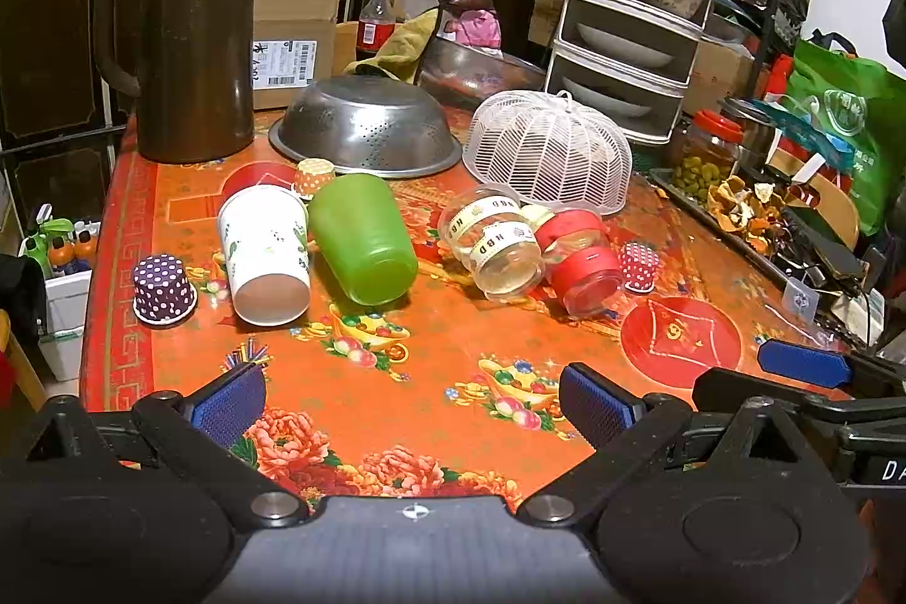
### Would making a life-size cutout of the white paper cup at column 264, row 255 as large as the brown jug really is require scaling it up?
a: yes
b: no
a

### Suppose the image is rotated 180 degrees. Which of the brown jug or the green plastic cup at column 363, row 238 would end up nearer the top edge?
a: the brown jug
b: the green plastic cup
b

### Suppose the brown jug exactly fills one box and the white paper cup at column 264, row 255 exactly fills another. Which box holds the white paper cup at column 264, row 255, the smaller box or the bigger box?
a: the smaller box
b: the bigger box
a

### If you scanned the image starting at its right edge, which would you reach last, the upturned steel colander or the purple dotted paper cup at column 162, row 290?
a: the upturned steel colander
b: the purple dotted paper cup
b

### To start with the rightmost of the two items in the image, which should the arm pick up, the upturned steel colander or the purple dotted paper cup at column 162, row 290?
a: the purple dotted paper cup
b: the upturned steel colander
b

### At a constant speed, which of the brown jug or the white paper cup at column 264, row 255 would the camera reach sooner if heading straight for it?
a: the brown jug
b: the white paper cup
b

